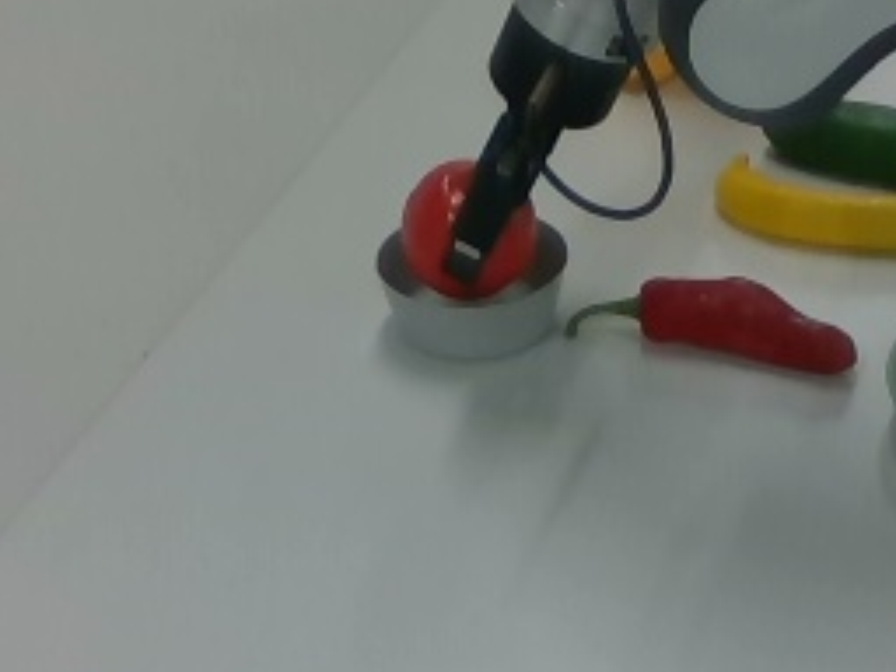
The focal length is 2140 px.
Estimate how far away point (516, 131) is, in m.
1.171
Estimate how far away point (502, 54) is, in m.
1.160
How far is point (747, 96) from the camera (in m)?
1.003
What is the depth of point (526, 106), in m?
1.160
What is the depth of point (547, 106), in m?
1.156
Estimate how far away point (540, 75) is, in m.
1.145
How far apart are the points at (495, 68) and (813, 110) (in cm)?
21.8
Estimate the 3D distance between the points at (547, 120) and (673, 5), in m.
0.166
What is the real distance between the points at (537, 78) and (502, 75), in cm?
2.5
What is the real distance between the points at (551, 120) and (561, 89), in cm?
2.2
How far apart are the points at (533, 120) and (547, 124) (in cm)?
0.8
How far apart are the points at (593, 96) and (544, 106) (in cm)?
2.7
